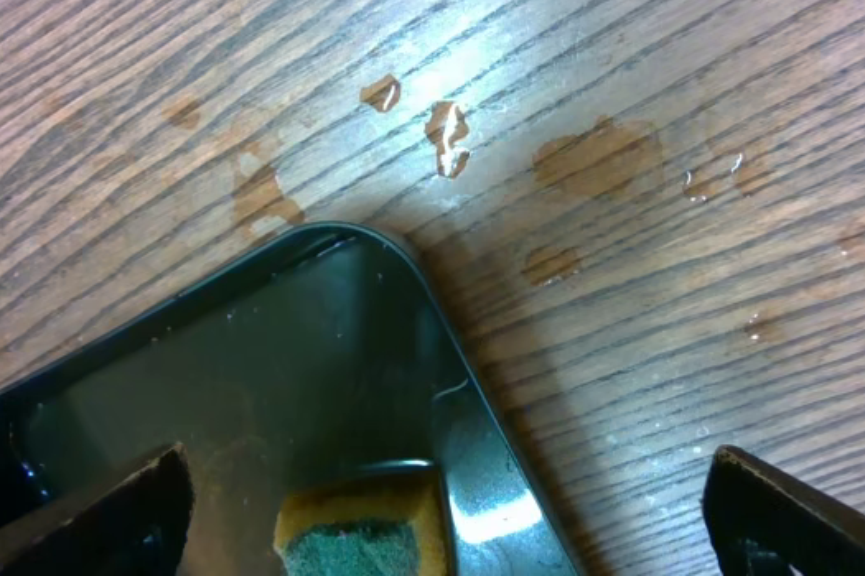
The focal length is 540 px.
distance, fingertips to the sponge @ column 361, row 527: 82 mm
